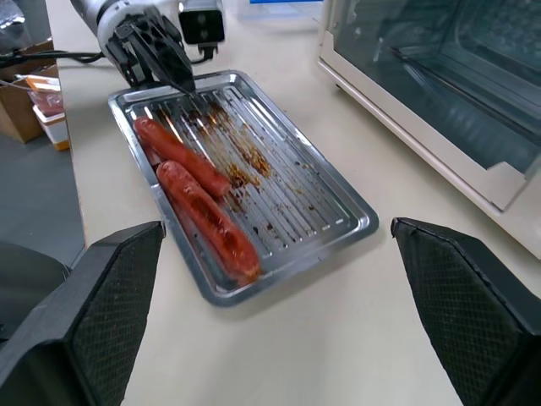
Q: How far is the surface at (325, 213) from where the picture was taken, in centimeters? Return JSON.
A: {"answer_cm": 27.1}
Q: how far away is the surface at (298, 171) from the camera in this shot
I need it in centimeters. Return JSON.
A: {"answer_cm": 30.2}
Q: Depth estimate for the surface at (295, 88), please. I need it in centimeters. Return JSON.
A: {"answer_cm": 41.7}
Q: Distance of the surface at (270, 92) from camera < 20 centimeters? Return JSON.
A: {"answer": false}
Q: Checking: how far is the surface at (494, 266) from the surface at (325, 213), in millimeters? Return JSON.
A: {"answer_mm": 204}
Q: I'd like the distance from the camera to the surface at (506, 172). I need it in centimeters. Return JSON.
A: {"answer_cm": 23.8}
